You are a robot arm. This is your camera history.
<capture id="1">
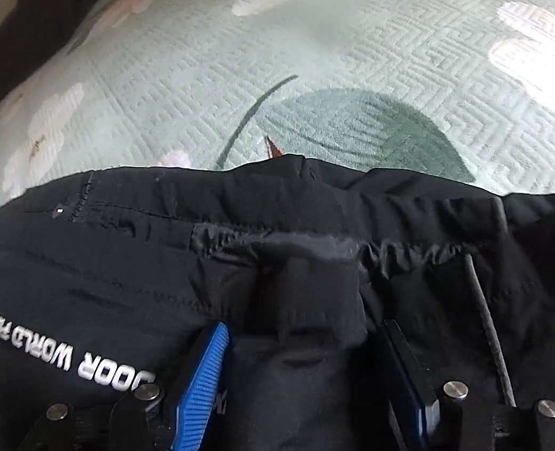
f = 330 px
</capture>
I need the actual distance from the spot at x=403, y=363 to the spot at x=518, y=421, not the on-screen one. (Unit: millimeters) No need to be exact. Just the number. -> 38
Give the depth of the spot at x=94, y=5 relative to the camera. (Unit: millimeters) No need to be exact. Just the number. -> 518
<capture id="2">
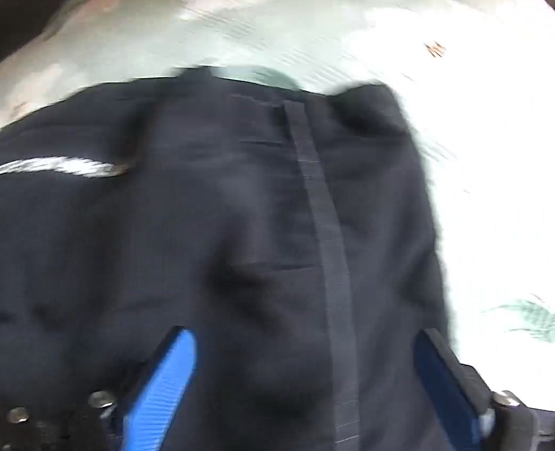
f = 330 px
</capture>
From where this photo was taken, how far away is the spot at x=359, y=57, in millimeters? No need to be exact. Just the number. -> 405
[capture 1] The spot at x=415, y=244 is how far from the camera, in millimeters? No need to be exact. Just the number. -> 144
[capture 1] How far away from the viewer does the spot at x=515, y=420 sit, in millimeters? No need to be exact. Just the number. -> 54
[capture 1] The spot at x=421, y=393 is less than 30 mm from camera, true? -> No.
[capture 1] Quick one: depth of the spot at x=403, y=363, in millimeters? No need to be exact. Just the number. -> 83
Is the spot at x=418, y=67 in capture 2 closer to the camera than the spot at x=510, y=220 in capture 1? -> No.
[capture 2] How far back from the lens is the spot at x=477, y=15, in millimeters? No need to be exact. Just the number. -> 452
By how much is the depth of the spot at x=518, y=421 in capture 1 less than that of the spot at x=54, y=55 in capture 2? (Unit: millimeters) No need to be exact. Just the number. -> 509
